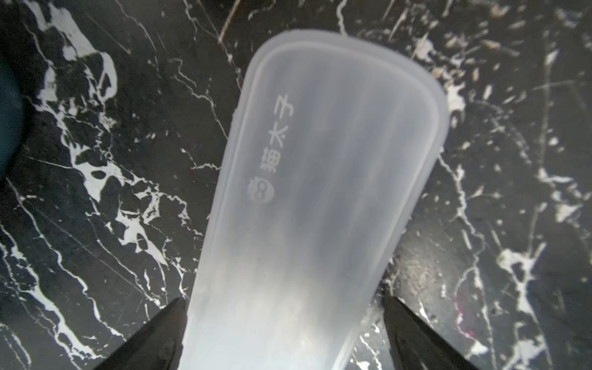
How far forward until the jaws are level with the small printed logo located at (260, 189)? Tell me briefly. It's 2.9 cm.
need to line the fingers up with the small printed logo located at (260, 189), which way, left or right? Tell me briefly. Left, no doubt.
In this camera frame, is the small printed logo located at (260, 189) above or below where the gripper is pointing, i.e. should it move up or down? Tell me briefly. Should be up.
